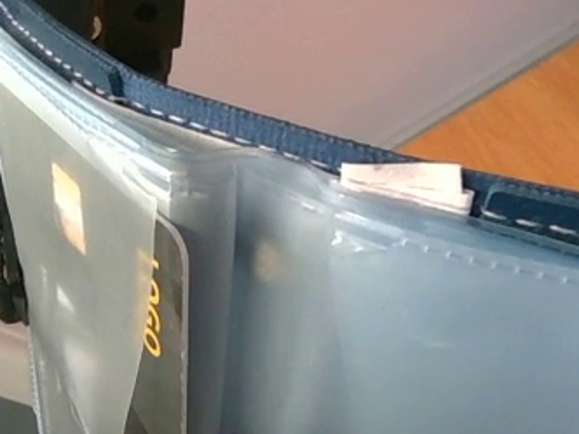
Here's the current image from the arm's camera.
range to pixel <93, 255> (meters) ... 0.099
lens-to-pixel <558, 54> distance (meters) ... 0.657
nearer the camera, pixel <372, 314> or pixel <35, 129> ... pixel <372, 314>
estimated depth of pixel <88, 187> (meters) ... 0.094
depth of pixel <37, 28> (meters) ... 0.099
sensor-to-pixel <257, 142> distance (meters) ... 0.080
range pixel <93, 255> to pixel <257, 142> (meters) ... 0.035
